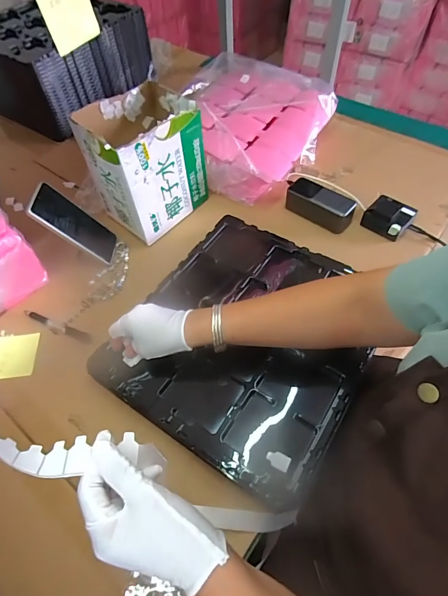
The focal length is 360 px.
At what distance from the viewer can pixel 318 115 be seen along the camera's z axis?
779 millimetres

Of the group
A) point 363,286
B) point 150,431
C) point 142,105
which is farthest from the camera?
point 142,105

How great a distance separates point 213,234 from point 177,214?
0.103 meters

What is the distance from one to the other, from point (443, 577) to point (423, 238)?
1.883ft

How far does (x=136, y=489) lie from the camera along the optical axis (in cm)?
27.1

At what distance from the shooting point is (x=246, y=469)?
0.429 meters

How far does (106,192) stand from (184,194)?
0.476ft

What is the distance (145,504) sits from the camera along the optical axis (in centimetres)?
26.6

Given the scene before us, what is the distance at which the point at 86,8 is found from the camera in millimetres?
413

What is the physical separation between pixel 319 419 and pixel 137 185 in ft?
1.489

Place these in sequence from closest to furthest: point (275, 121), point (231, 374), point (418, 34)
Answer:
point (231, 374), point (275, 121), point (418, 34)

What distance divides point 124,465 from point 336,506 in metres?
0.275

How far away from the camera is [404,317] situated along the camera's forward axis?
377mm

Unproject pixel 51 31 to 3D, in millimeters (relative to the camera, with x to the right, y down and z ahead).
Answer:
(-187, -290, 390)

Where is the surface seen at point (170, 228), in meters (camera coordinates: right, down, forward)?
(-0.106, -0.136, 0.705)

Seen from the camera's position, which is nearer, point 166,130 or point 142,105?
point 166,130

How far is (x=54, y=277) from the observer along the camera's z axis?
645mm

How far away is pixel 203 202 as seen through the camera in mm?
751

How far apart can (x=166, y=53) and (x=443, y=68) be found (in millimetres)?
1361

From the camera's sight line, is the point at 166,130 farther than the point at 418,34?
No

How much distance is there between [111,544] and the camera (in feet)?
0.845

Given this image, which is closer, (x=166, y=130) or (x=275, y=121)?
(x=166, y=130)

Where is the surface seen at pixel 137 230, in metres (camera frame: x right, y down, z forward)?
(-0.166, -0.130, 0.687)
